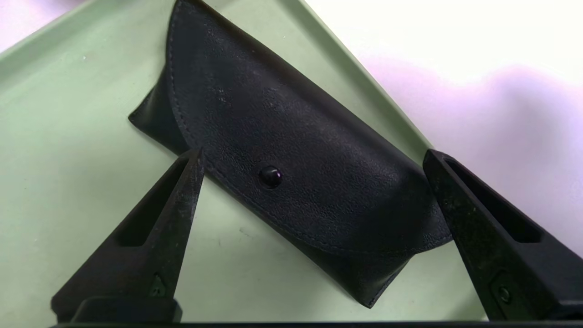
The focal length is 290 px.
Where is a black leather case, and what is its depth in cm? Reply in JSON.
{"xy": [231, 101], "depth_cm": 13.2}
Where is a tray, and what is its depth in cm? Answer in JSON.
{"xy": [82, 164], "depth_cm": 16.1}
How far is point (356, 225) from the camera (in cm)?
13.0
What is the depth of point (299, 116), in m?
0.128
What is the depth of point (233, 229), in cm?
16.0
